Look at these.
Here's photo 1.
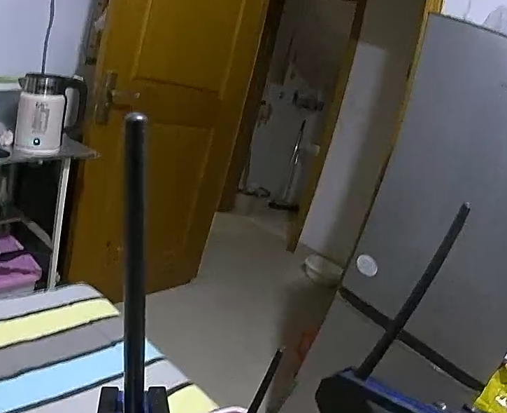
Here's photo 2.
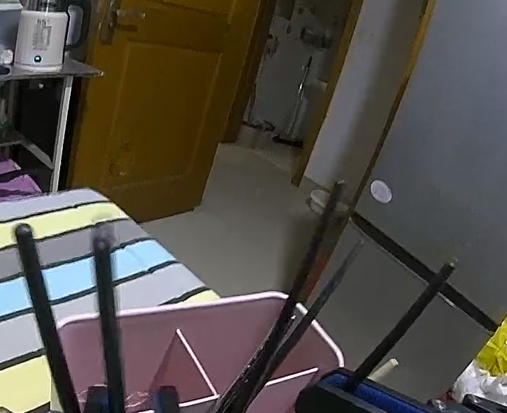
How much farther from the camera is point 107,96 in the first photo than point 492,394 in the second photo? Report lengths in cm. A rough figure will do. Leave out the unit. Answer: 34
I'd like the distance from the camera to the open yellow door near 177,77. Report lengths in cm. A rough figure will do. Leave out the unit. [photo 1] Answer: 160
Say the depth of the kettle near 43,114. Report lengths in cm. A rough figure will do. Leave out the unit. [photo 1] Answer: 110
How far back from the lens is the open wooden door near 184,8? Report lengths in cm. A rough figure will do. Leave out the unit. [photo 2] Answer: 150
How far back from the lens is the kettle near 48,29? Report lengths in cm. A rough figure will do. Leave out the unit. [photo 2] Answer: 102
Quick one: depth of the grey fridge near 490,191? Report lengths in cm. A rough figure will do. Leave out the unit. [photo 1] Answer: 89
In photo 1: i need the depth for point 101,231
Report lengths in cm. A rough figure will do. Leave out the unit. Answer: 157
